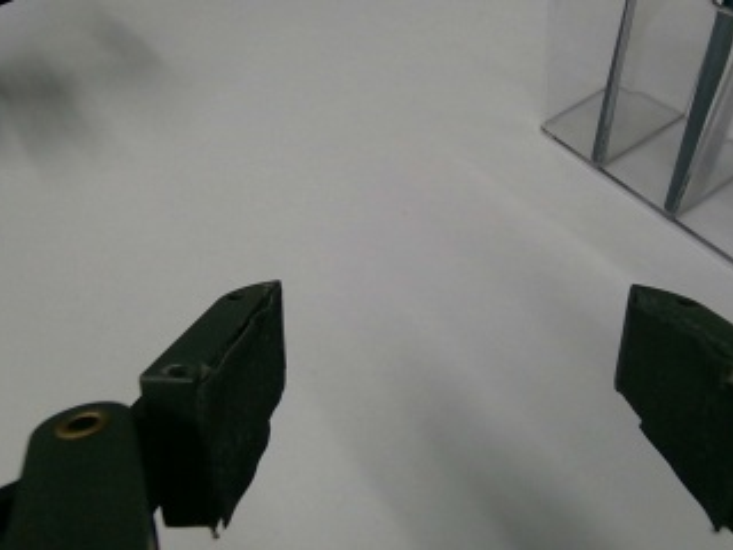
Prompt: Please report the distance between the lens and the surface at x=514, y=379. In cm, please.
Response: 17.3 centimeters

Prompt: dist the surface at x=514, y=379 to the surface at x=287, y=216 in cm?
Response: 13.6 centimeters

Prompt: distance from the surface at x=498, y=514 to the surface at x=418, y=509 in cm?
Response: 2.5 centimeters

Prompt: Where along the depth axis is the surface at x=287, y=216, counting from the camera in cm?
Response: 24.9 centimeters

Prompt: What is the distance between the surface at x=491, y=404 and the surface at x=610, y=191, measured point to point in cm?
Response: 11.4 centimeters

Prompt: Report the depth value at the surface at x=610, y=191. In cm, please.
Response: 21.4 centimeters

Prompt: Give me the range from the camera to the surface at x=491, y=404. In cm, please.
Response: 17.0 centimeters

